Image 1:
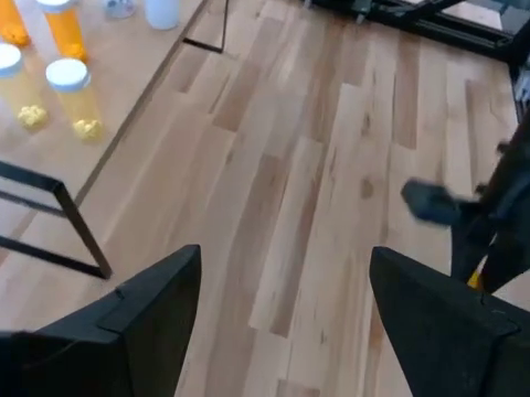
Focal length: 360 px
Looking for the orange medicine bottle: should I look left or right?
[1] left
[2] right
[1] left
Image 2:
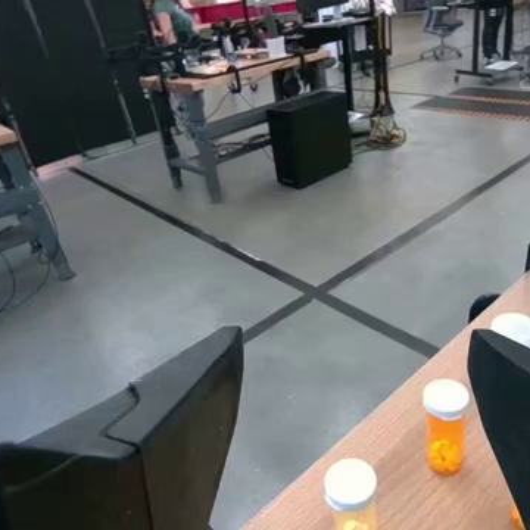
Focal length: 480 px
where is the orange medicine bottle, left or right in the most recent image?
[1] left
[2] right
[2] right
